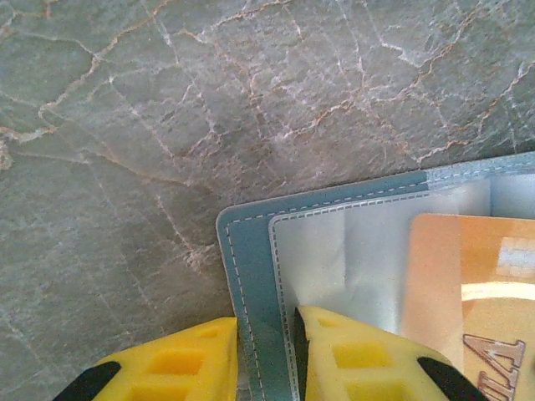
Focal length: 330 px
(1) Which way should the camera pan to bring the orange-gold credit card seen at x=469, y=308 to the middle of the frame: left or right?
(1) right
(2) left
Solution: (1) right
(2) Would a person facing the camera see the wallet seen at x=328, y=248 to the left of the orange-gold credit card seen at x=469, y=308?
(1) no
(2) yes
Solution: (1) no
